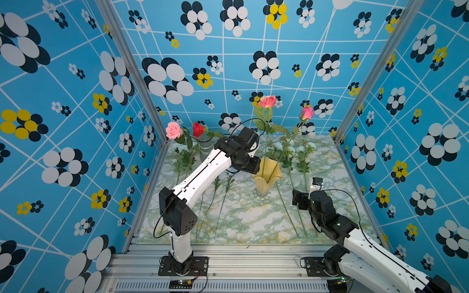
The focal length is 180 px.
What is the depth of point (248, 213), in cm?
90.3
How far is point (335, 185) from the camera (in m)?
1.002
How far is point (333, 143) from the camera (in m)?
1.217
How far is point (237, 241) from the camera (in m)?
0.820
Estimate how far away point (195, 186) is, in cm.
48.1
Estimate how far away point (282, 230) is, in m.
0.851
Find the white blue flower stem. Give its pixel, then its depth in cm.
(277, 184), 100.1 cm
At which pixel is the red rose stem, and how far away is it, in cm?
(199, 130), 85.2 cm
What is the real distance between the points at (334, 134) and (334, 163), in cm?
26.0
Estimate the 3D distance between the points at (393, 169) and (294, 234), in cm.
53.6
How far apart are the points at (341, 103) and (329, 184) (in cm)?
48.1
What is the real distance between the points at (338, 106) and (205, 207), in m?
0.953
